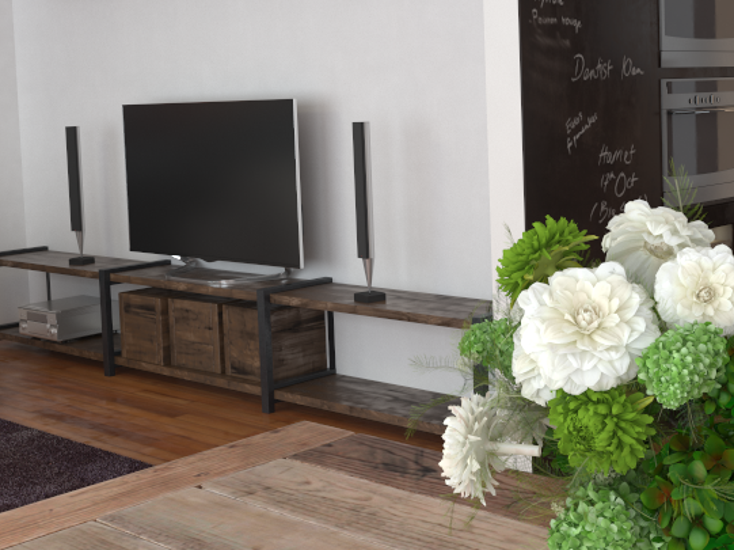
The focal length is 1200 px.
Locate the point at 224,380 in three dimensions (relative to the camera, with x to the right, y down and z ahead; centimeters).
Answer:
(-60, 45, 521)

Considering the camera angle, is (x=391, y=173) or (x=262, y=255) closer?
(x=391, y=173)

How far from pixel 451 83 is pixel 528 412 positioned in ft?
11.8

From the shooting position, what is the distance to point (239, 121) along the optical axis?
5.16m

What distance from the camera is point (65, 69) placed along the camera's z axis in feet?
21.1

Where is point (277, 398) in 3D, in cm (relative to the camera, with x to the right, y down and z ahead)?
(-36, 50, 497)

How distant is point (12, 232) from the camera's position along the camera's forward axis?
6881 mm

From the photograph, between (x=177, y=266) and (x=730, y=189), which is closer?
(x=730, y=189)

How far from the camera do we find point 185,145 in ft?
17.9

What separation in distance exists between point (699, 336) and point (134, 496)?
3.46 feet

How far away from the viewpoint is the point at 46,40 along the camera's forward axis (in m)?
6.54

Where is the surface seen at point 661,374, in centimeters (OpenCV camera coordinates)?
(20, 7, 81)

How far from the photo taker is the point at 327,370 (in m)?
5.20

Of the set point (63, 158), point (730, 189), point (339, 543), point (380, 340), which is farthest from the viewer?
point (63, 158)

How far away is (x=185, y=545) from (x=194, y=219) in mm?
4053

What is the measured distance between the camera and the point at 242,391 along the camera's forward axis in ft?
17.6

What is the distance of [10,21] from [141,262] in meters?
1.74

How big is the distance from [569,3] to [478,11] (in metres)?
0.68

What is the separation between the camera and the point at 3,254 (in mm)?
6597

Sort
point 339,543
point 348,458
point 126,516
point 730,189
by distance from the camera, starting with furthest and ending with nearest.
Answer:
1. point 730,189
2. point 348,458
3. point 126,516
4. point 339,543

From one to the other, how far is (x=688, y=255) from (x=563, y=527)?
0.23m

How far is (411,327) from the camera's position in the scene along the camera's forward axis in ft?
16.0

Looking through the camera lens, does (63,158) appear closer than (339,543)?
No
